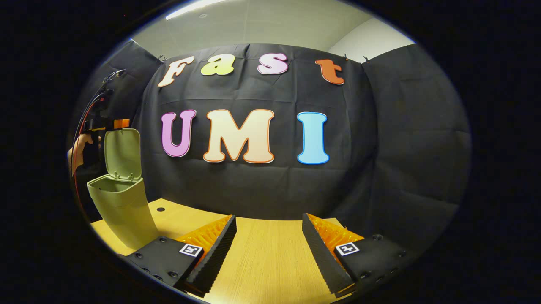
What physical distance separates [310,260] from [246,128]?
2.204 feet

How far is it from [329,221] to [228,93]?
94.6 centimetres

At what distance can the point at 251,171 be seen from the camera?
2.102 feet

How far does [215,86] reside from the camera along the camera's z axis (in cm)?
63.6

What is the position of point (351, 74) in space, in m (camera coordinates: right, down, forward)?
(0.538, -0.656, 0.585)

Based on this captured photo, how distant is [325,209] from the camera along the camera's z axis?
656 mm

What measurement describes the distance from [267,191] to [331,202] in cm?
33.8

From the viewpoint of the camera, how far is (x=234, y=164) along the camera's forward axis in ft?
2.11

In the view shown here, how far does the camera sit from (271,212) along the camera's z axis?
67.0 cm

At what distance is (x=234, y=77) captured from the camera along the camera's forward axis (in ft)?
2.06

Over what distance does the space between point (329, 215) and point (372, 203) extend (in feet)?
0.95

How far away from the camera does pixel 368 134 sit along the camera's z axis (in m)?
0.60

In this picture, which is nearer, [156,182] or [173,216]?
[173,216]

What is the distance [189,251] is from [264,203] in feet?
2.03

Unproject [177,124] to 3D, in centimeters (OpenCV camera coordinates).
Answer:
(-51.4, -26.7, 64.6)

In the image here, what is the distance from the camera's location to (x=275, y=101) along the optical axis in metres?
0.61

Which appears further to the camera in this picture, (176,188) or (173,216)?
(176,188)

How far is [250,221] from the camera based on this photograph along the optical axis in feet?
2.11

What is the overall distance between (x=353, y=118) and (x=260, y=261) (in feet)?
2.71

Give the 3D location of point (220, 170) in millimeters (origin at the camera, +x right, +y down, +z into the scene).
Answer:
(-227, 27, 653)
